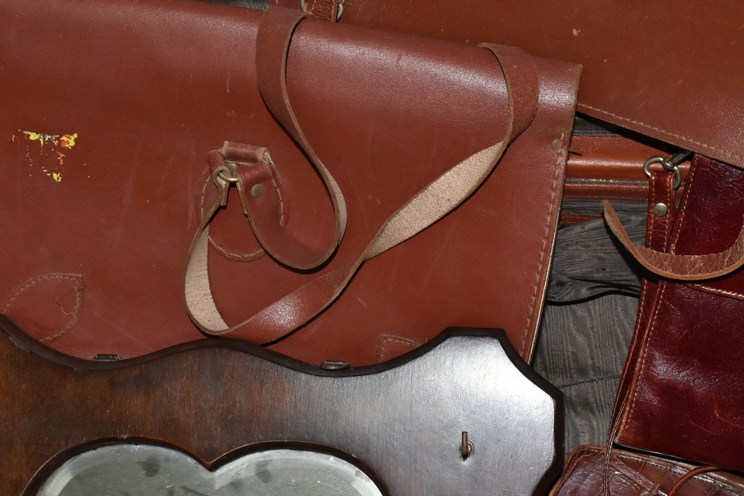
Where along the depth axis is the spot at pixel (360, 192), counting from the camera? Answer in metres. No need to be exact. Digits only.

0.60

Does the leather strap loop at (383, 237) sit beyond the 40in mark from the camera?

no

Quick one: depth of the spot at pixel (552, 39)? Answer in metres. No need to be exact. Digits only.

0.63

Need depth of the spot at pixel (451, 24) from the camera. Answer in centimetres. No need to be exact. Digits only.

64

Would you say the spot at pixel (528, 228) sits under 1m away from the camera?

yes

